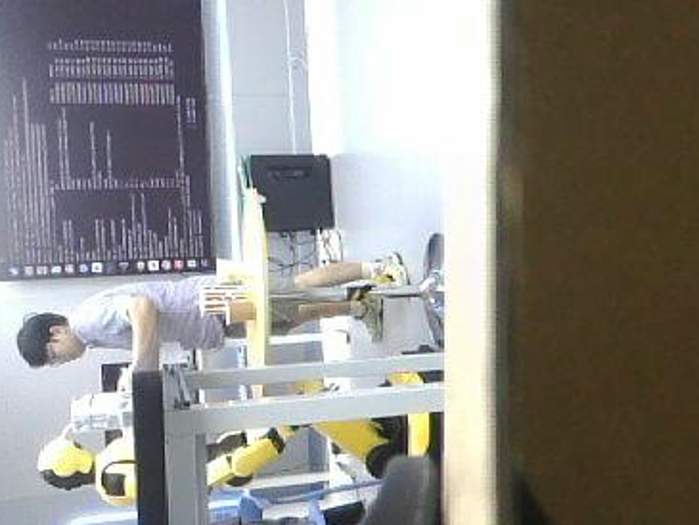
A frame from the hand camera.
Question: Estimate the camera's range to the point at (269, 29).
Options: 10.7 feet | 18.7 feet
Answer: 18.7 feet

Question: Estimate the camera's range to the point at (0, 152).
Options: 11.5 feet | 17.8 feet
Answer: 17.8 feet

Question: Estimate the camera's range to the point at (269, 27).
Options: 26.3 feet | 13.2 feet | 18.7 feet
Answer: 18.7 feet

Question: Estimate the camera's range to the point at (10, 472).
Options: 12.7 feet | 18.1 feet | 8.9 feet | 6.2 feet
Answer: 18.1 feet

